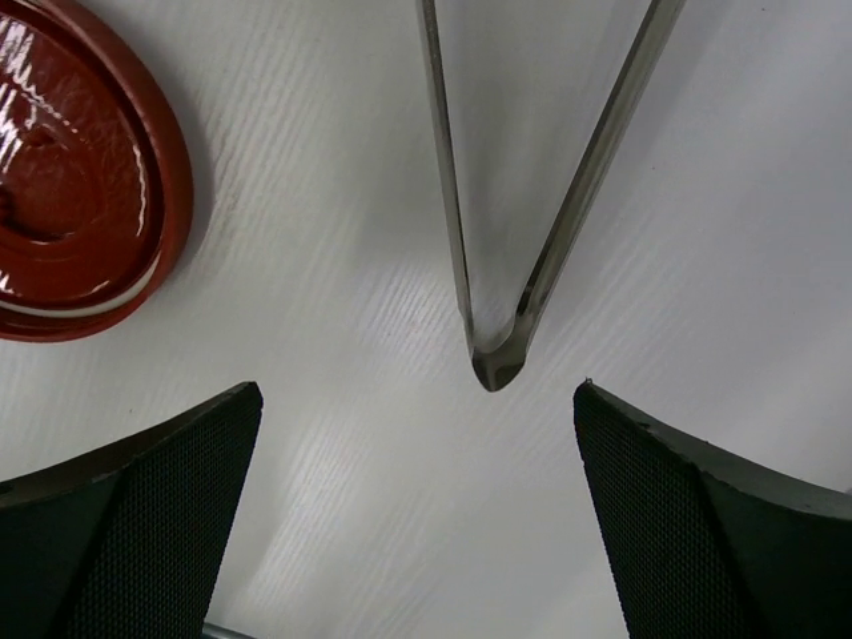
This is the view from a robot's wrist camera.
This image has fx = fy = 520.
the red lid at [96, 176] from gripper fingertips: 126 mm.
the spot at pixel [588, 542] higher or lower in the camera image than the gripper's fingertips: Lower.
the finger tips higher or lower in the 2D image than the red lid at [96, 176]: Lower.
